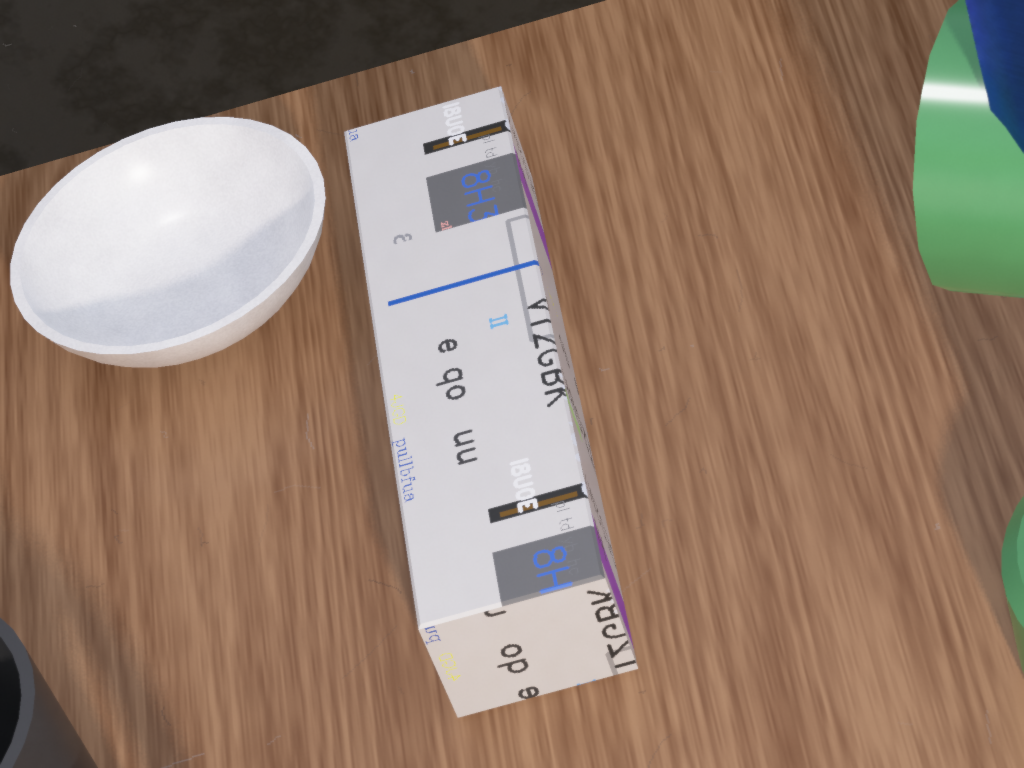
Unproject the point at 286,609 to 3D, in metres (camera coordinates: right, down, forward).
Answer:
(-0.057, 0.057, 0.748)

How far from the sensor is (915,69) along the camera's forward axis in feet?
2.704

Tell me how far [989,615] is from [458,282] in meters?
0.163

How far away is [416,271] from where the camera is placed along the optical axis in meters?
0.765

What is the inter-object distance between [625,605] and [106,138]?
571mm

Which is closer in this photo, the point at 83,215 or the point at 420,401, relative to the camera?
the point at 420,401

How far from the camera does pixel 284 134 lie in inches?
32.78

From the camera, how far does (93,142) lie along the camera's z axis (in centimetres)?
123.5

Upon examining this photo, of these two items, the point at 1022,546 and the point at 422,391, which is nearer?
the point at 1022,546

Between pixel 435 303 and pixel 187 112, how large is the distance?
497 mm

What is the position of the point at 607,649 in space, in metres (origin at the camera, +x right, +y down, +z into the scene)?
(0.023, 0.063, 0.699)

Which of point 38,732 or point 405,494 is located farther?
point 405,494

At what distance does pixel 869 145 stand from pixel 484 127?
106 millimetres

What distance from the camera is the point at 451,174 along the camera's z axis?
31.00 inches

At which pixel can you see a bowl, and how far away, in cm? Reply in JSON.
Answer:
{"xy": [170, 242], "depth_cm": 84.8}

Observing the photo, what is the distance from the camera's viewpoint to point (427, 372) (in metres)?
0.740

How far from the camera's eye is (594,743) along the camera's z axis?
69.5 centimetres

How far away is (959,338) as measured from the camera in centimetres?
75.2
